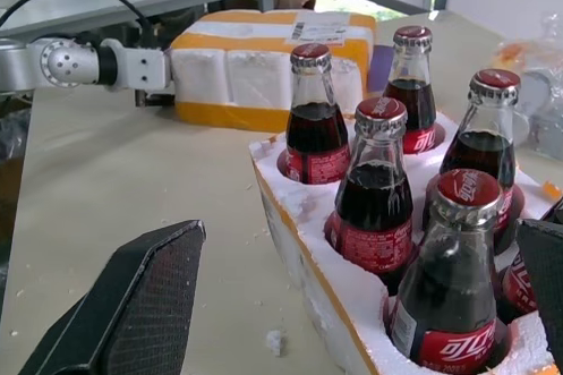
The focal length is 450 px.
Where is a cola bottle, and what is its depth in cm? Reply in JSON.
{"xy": [445, 312], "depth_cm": 20.8}
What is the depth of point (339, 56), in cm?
53.4
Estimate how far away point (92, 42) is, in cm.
54.9
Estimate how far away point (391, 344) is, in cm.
22.7
